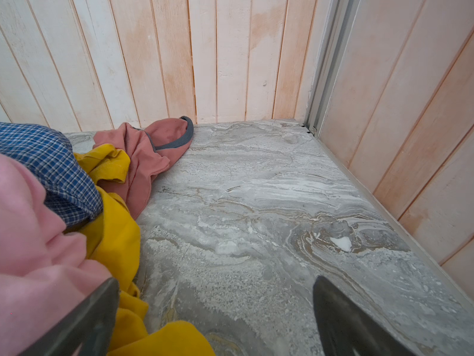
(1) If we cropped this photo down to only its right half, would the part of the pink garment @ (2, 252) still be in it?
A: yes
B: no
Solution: B
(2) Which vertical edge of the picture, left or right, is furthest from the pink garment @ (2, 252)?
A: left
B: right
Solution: B
